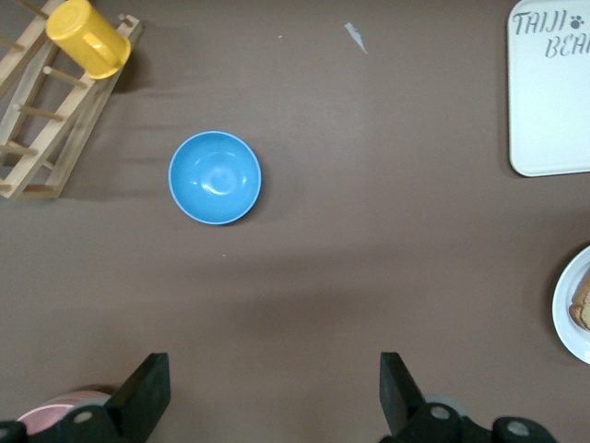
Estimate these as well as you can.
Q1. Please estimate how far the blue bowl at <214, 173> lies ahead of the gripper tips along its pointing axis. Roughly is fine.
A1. The remaining forward travel before the fingers are even with the blue bowl at <214, 173> is 16 inches.

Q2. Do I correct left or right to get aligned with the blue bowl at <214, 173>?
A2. Aligning the TCP with the blue bowl at <214, 173> requires a shift to the left.

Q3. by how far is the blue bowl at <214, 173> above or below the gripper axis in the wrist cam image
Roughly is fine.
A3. To bring the jaws onto the blue bowl at <214, 173> vertically in the wrist view, the gripper should travel 4 inches up.

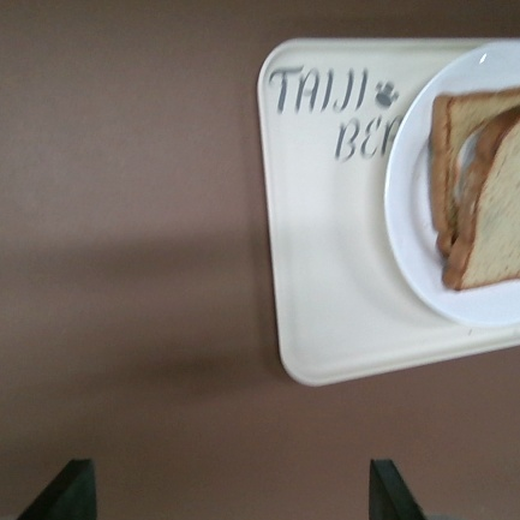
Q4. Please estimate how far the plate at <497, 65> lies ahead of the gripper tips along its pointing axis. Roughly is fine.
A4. The remaining forward travel before the fingers are even with the plate at <497, 65> is 9 inches.

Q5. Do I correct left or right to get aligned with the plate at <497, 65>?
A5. Aligning the TCP with the plate at <497, 65> requires a shift to the right.

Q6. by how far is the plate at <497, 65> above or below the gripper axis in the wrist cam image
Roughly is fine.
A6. To bring the jaws onto the plate at <497, 65> vertically in the wrist view, the gripper should travel 9 inches up.

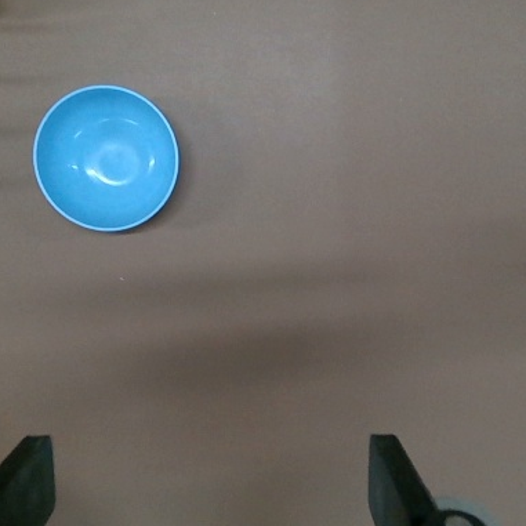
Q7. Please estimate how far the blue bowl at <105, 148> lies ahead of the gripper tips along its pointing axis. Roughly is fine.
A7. The remaining forward travel before the fingers are even with the blue bowl at <105, 148> is 15 inches.

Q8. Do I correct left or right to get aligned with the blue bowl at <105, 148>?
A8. Aligning the TCP with the blue bowl at <105, 148> requires a shift to the left.

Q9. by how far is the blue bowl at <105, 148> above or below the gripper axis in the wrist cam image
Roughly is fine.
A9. To bring the jaws onto the blue bowl at <105, 148> vertically in the wrist view, the gripper should travel 5 inches up.

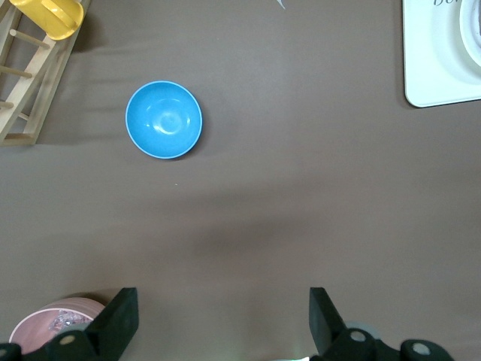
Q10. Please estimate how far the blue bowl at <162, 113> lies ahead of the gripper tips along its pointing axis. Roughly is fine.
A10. The remaining forward travel before the fingers are even with the blue bowl at <162, 113> is 15 inches.

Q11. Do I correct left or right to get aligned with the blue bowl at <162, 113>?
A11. Aligning the TCP with the blue bowl at <162, 113> requires a shift to the left.

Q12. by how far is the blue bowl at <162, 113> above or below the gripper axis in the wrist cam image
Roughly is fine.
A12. To bring the jaws onto the blue bowl at <162, 113> vertically in the wrist view, the gripper should travel 6 inches up.

